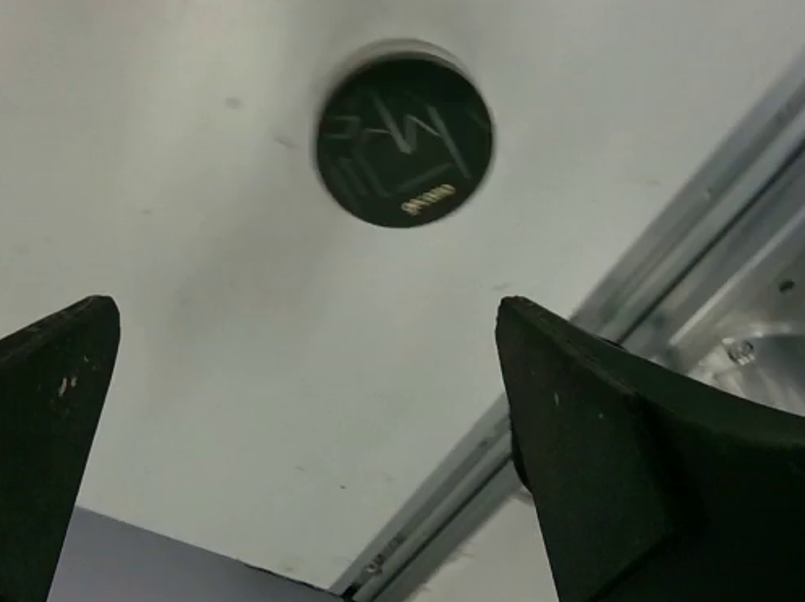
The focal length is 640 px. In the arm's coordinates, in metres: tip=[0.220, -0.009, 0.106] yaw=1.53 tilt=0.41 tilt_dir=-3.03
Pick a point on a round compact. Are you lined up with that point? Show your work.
Round compact: pixel (404, 157)
Where the gripper would land: (329, 181)
Gap right in the image ~ 0.026 m
Gap up in the image ~ 0.008 m
Image right, in the arm's axes = (cos(yaw), sin(yaw)) = (cos(1.53), sin(1.53)) = (0.041, 0.999)
Image up, in the arm's axes = (-sin(yaw), cos(yaw)) = (-0.999, 0.041)
Move = gap right * image right + gap up * image up = 0.026 * (0.041, 0.999) + 0.008 * (-0.999, 0.041) = (-0.007, 0.026) m
Target = tip + move = (0.220, -0.009) + (-0.007, 0.026) = (0.213, 0.017) m
Length of the move = sqrt((-0.007)**2 + 0.026**2) = 0.027 m
Lined up (within 0.02 m)? 0.027 >= 0.02, so no
